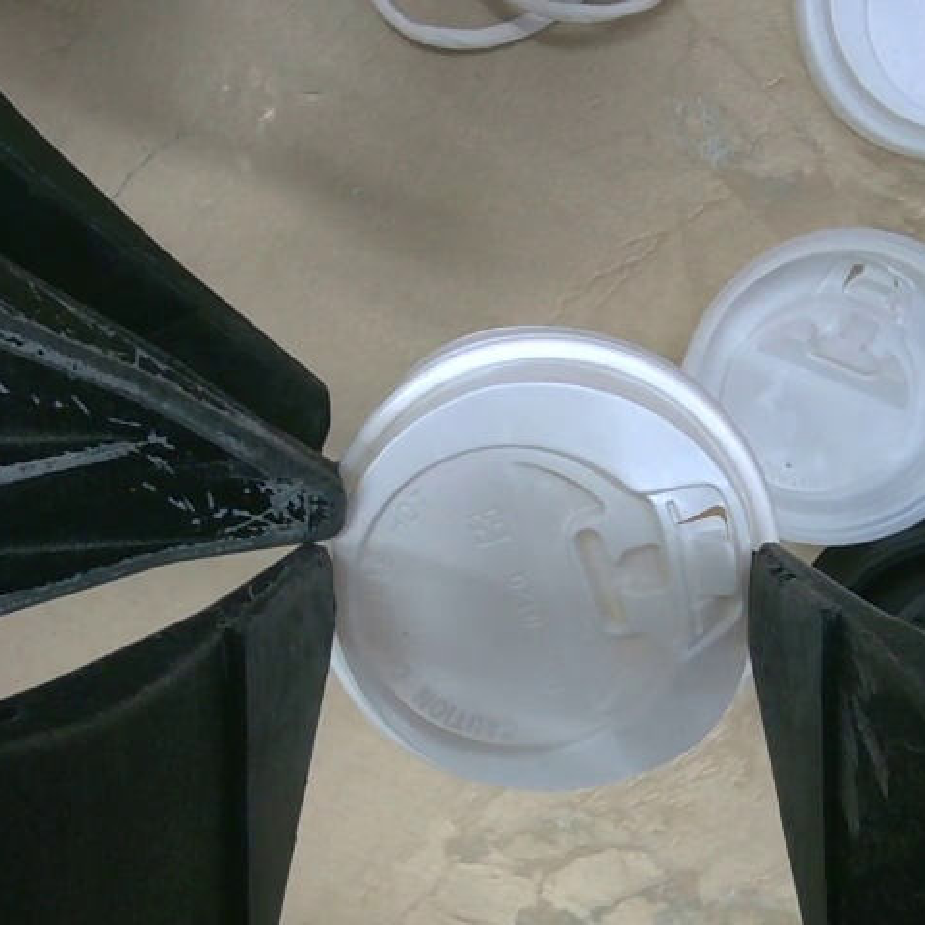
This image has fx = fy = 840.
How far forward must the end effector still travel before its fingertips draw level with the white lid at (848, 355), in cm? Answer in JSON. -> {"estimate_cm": 10.0}
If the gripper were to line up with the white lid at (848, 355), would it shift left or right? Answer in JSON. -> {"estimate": "right"}
